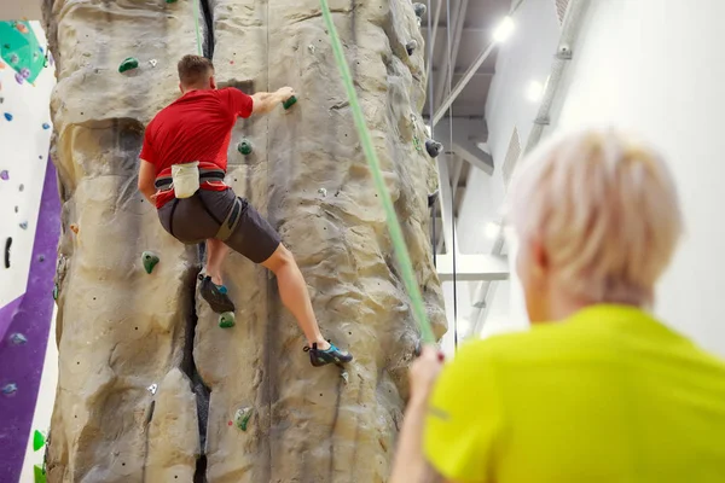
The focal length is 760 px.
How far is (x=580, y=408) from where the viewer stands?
0.68 m

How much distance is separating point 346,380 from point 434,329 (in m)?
0.64

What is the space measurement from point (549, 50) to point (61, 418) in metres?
5.96

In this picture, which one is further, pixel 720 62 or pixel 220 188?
pixel 720 62

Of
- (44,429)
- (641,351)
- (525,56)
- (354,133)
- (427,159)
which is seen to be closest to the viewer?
(641,351)

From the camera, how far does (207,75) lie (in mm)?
2637

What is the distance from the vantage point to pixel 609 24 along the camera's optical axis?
5.88 m

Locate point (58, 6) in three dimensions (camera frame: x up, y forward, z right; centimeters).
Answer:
(105, 340, -136)

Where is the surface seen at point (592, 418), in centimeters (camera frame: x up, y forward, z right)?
(-16, 68, 21)

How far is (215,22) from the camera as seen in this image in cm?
332

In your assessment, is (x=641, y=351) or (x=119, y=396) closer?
(x=641, y=351)

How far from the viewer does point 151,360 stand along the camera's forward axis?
9.16ft

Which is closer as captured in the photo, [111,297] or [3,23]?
[111,297]

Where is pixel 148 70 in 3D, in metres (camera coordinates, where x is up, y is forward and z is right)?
(0.72, 3.19, -0.90)

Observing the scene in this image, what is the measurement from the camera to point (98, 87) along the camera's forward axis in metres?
3.10

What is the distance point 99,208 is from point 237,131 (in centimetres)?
62

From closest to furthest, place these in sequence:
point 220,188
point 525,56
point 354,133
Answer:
point 220,188
point 354,133
point 525,56

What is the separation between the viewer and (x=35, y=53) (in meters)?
5.79

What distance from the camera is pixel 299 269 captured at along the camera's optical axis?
2730 mm

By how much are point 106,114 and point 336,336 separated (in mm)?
1301

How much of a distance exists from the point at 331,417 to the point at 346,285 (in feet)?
1.60

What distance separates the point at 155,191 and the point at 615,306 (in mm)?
2208

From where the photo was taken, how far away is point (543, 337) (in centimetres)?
71
